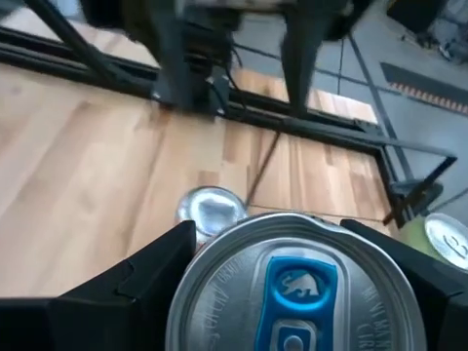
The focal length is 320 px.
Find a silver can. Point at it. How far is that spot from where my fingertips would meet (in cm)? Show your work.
Where the fingertips would meet: pixel (274, 230), depth ≈ 10.9 cm
Silver can: pixel (291, 287), depth ≈ 6.8 cm
Ahead = object depth - fingertip depth = 6.8 - 10.9 = -4.1 cm
Right of the fingertips ≈ 0.0 cm
Down from the fingertips ≈ 0.6 cm
Total distance = √(ahead² + right² + down²) = √((-4.1)² + 0.0² + 0.6²) = 4.1 cm
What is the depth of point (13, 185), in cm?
36.6
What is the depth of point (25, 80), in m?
0.48
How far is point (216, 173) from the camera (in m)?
0.47
